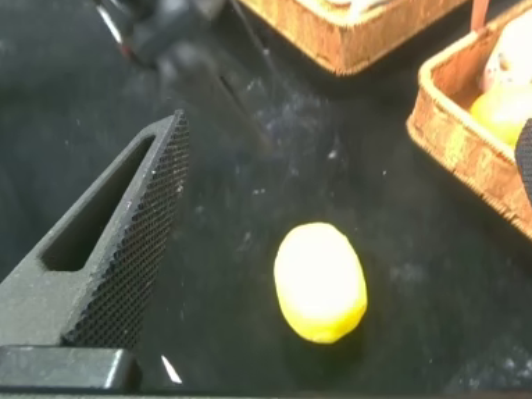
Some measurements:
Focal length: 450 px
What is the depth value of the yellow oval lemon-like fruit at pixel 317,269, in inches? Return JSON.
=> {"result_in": 11.9}
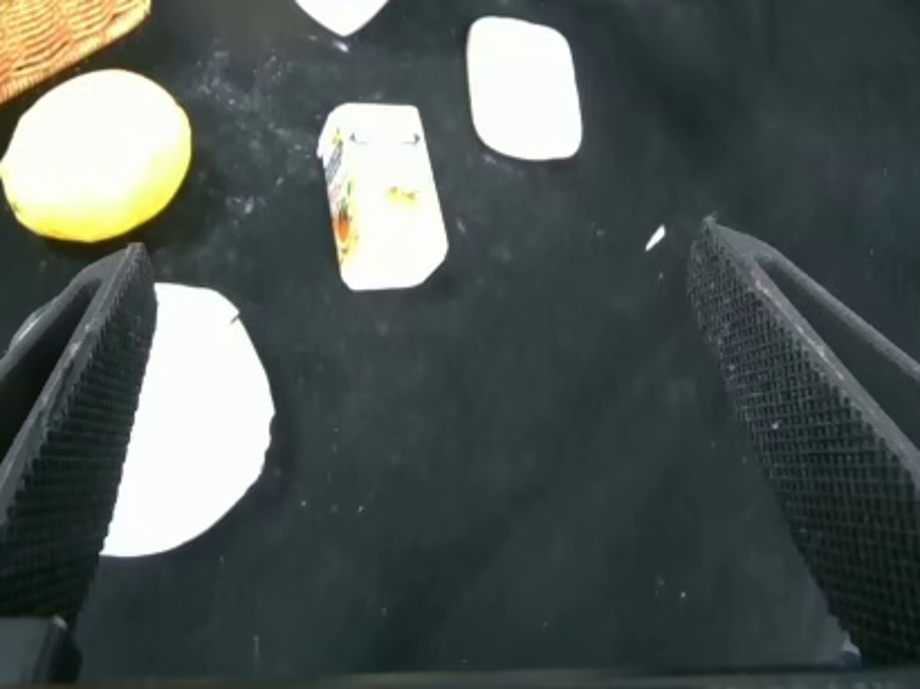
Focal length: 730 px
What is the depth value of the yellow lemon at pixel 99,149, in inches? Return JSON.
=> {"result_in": 11.3}
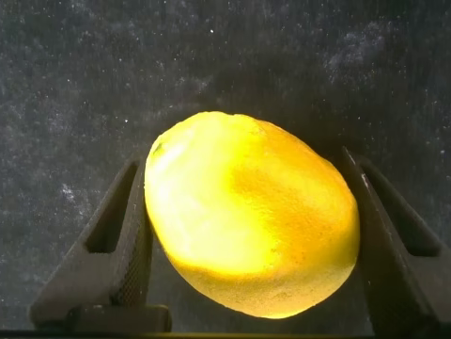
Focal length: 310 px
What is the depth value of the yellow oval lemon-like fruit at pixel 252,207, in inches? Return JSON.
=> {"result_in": 3.2}
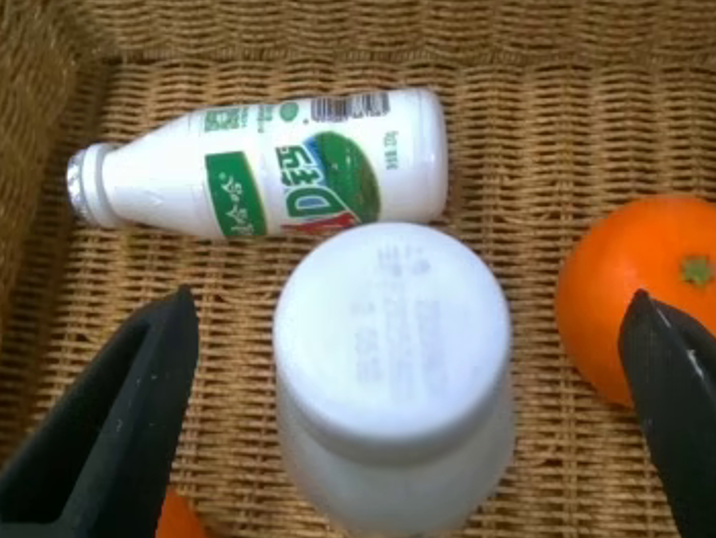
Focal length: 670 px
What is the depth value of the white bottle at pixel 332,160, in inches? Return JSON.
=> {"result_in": 9.6}
